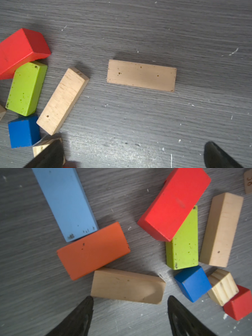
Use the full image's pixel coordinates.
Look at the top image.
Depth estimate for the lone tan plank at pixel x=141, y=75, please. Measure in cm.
The camera sees the lone tan plank at pixel x=141, y=75 at a depth of 15.7 centimetres.
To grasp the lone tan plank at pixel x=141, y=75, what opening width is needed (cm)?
The real width of the lone tan plank at pixel x=141, y=75 is roughly 2.4 centimetres.
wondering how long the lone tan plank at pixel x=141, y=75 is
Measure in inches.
Taking its longest dimension, the lone tan plank at pixel x=141, y=75 measures about 2.9 inches.
